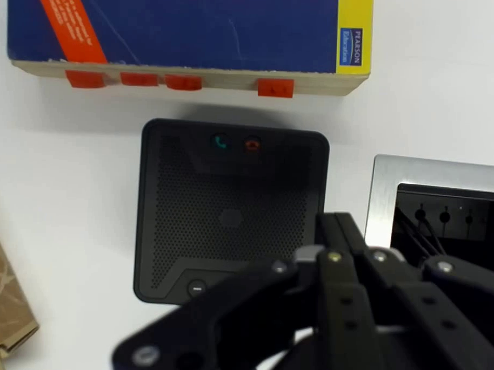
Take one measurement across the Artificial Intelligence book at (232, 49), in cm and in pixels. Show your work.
Actual span ≈ 24.2 cm
Edge pixels: (7, 49), (371, 49)
Span in the image = 371 − 7 = 364 px
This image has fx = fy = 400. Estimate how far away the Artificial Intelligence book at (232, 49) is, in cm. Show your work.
Depth = focal length × actual span / span in the image = 400 × 24.2 / 364 = 26.6 cm
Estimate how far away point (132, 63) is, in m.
0.27
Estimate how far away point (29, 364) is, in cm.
32.8
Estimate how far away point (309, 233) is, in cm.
25.6
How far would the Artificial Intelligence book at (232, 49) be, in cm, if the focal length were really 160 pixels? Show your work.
Depth = focal length × actual span / span in the image = 160 × 24.2 / 364 = 10.6 cm
